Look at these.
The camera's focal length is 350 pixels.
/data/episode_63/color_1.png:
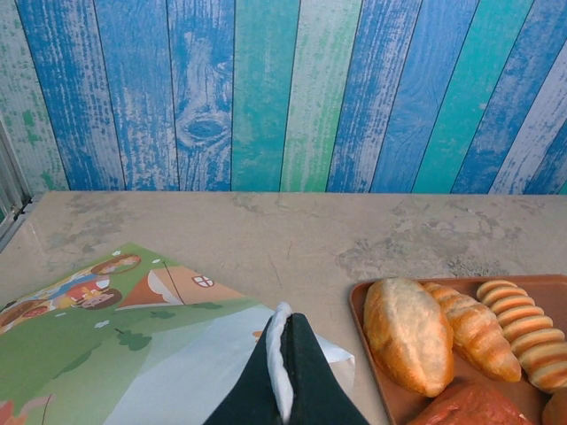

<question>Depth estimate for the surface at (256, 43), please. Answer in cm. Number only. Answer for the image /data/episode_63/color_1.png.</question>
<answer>52.6</answer>
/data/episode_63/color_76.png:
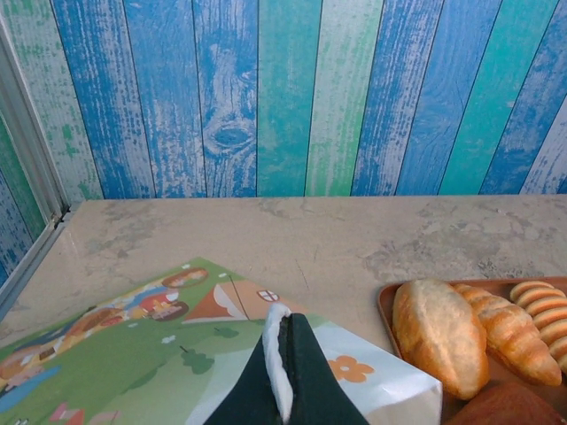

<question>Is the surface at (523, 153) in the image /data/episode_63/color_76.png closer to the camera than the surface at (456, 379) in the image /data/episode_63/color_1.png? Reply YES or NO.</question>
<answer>NO</answer>
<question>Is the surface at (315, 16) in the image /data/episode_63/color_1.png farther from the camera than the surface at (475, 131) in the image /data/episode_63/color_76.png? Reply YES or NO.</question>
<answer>NO</answer>
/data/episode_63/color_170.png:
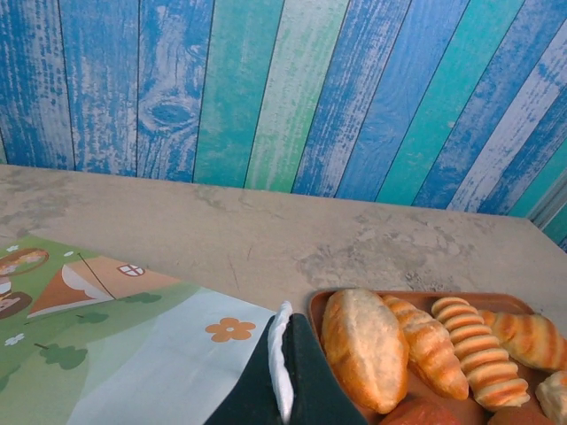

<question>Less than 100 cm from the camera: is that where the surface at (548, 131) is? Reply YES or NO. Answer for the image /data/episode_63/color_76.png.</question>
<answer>YES</answer>
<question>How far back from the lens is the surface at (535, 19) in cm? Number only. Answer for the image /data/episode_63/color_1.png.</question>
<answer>56.8</answer>
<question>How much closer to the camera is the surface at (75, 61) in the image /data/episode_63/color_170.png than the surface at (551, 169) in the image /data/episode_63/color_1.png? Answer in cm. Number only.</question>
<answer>28.2</answer>
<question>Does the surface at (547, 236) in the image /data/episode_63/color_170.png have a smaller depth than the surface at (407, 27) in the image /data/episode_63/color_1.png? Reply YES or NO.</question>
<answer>NO</answer>
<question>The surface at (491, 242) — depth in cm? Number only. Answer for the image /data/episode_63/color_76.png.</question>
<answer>57.7</answer>
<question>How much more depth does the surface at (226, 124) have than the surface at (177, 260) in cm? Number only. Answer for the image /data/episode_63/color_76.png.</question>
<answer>9.0</answer>
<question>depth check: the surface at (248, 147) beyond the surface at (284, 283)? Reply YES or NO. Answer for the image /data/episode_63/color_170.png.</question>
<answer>YES</answer>
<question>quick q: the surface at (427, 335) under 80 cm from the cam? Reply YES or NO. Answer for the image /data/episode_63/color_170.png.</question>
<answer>YES</answer>
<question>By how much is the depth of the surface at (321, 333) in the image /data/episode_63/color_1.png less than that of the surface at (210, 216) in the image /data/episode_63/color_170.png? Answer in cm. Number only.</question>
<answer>12.8</answer>
